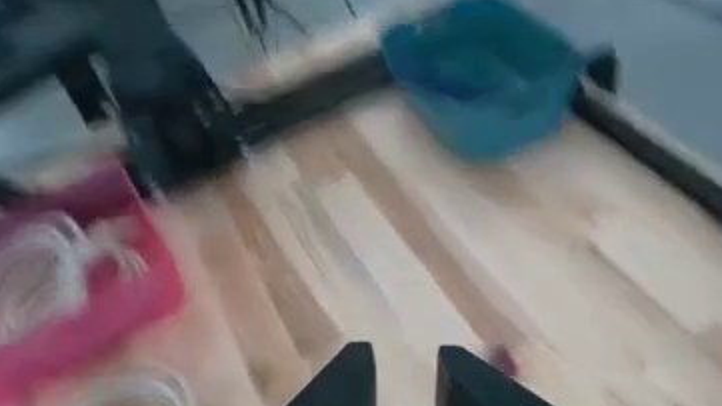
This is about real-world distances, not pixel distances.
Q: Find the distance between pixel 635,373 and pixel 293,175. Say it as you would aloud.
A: forty centimetres
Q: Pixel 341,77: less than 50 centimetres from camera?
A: no
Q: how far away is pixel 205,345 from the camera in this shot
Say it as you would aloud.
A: fifty-six centimetres
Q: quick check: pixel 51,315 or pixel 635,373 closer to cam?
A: pixel 635,373
